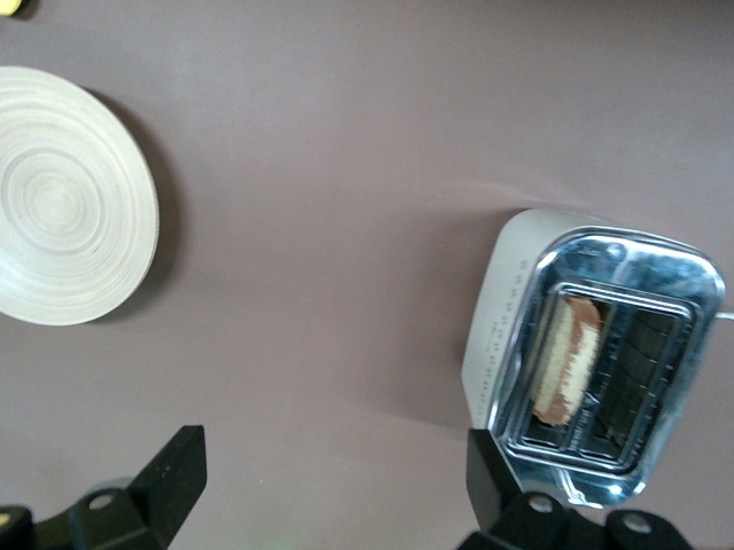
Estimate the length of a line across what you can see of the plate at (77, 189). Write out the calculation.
Physical span: about 27.9 cm
Opposite edges: (79, 88), (79, 322)
Apparent span = 322 - 88 = 234 px
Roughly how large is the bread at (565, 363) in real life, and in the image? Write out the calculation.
Physical span: about 10.3 cm
Opposite edges: (547, 423), (585, 298)
Apparent span = sqrt((585 - 547)^2 + (423 - 298)^2) = 131 px
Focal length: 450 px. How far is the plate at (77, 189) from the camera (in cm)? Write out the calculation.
Distance from the camera = focal length * physical span / apparent span = 450 * 27.9 / 234 = 53.7 cm
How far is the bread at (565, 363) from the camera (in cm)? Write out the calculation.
Distance from the camera = focal length * physical span / apparent span = 450 * 10.3 / 131 = 35.4 cm
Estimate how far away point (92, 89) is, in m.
0.521
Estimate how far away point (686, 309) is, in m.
0.347
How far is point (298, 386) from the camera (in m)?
0.592
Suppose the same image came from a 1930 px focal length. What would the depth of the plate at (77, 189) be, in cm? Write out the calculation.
Distance from the camera = focal length * physical span / apparent span = 1930 * 27.9 / 234 = 230.1 cm
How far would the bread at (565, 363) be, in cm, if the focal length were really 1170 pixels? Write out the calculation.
Distance from the camera = focal length * physical span / apparent span = 1170 * 10.3 / 131 = 92.0 cm
